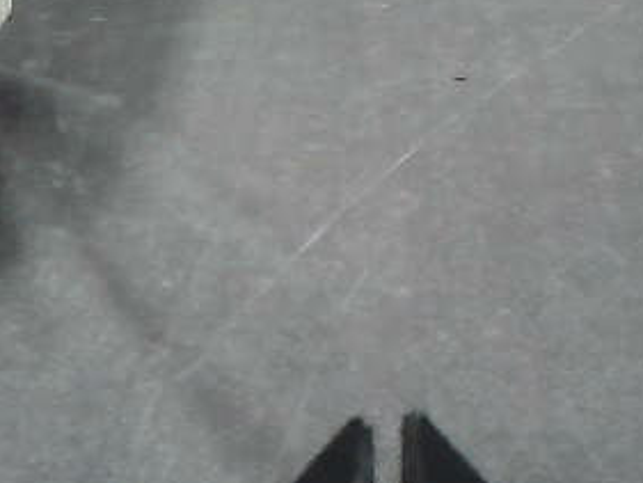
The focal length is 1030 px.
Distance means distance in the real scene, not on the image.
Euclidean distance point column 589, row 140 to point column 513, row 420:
158 millimeters
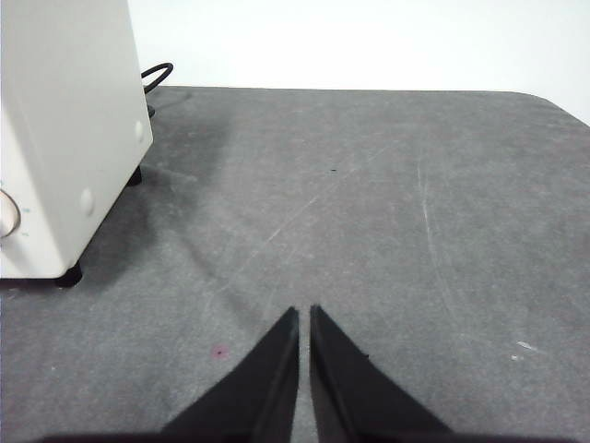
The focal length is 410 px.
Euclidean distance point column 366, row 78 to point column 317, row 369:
640 millimeters
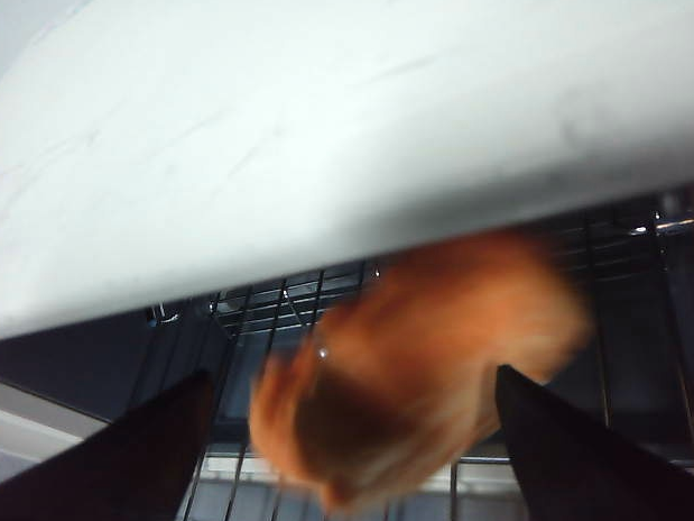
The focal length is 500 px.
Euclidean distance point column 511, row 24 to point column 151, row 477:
93 millimeters
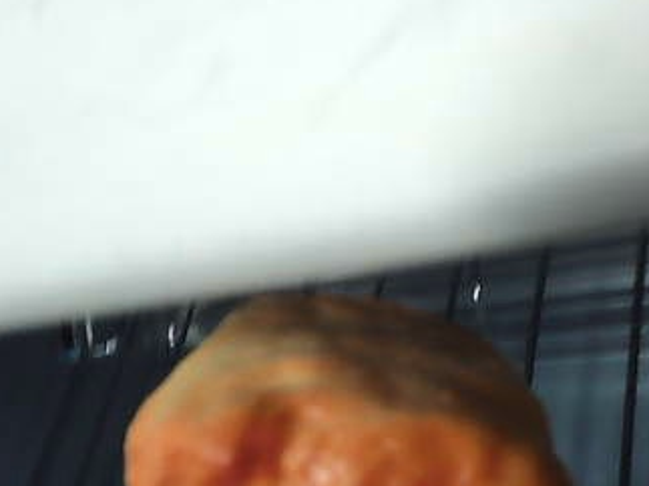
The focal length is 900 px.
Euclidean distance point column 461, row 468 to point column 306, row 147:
31 millimeters
